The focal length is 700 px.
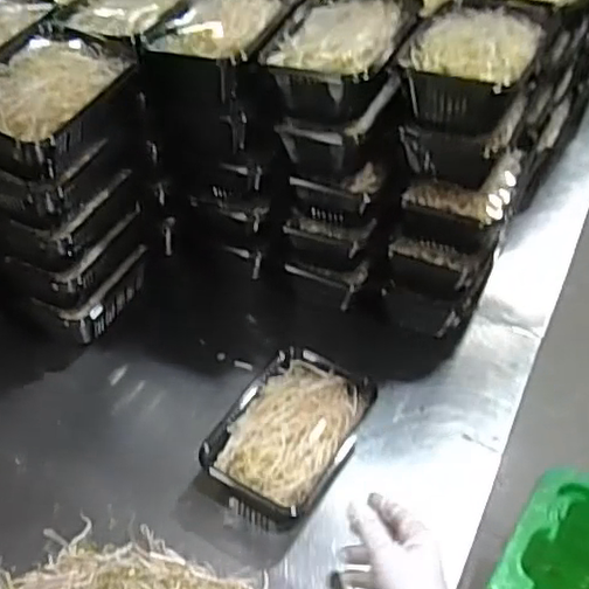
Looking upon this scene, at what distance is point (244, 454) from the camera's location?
26.88 inches

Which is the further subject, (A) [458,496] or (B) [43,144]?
(A) [458,496]

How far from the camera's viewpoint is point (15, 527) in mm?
685

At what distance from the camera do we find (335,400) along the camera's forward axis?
0.73m

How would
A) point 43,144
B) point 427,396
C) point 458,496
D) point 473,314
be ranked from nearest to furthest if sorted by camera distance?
point 43,144 → point 458,496 → point 427,396 → point 473,314

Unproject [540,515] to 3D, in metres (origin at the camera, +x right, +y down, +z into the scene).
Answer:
(0.213, 0.195, 0.609)

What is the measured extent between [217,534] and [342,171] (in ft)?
1.34

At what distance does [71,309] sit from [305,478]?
348 millimetres

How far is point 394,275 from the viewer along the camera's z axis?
2.852ft

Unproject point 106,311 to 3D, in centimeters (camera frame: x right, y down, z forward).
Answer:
(-23.6, 2.3, 86.5)

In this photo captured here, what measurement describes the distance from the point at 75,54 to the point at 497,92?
0.42 metres

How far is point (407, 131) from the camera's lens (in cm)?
74.5

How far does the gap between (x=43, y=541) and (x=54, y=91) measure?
1.461ft

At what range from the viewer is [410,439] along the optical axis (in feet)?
2.53

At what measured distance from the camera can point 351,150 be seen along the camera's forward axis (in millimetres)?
754

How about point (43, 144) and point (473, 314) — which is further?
point (473, 314)

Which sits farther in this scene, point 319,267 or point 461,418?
point 319,267

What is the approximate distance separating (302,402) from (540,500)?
243mm

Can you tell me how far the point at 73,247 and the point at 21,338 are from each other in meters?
0.18

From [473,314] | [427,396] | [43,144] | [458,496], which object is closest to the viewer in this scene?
[43,144]

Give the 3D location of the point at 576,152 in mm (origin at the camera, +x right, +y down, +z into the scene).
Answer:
(435, -213, 1157)

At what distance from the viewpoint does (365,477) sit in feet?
2.41

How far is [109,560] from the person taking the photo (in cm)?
62.9
